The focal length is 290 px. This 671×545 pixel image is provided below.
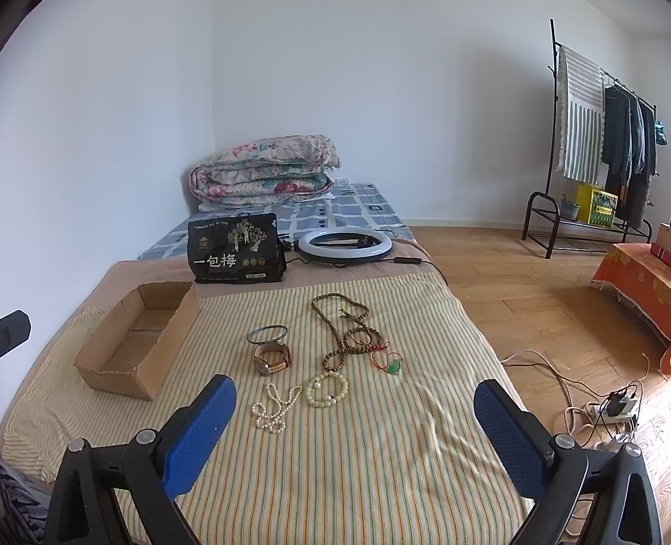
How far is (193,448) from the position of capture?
0.222ft

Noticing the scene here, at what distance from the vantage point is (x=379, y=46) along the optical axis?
1.387 meters

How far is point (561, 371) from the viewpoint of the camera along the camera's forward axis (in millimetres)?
692

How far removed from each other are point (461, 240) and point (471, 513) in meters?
1.712

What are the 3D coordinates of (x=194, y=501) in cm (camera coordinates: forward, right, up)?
(21.3, -16.3, -24.7)

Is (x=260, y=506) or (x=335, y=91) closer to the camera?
(x=260, y=506)

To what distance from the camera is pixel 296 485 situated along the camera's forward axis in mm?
245

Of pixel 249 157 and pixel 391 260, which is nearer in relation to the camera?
pixel 391 260

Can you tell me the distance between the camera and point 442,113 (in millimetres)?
1588

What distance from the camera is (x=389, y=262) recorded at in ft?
2.317

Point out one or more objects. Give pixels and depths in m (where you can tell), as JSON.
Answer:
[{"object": "pearl strand", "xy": [275, 408]}, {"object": "cardboard box", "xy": [135, 343], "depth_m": 0.445}, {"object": "striped bed cover", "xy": [350, 483], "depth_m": 0.245}]

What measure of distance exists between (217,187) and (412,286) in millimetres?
1118

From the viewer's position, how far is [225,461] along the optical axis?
0.266 m

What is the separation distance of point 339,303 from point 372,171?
1443mm

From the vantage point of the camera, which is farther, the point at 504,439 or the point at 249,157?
the point at 249,157

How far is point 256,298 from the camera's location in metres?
0.576

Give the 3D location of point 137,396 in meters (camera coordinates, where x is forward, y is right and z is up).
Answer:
(0.329, -0.305, -0.178)

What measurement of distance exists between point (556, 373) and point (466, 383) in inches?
25.68
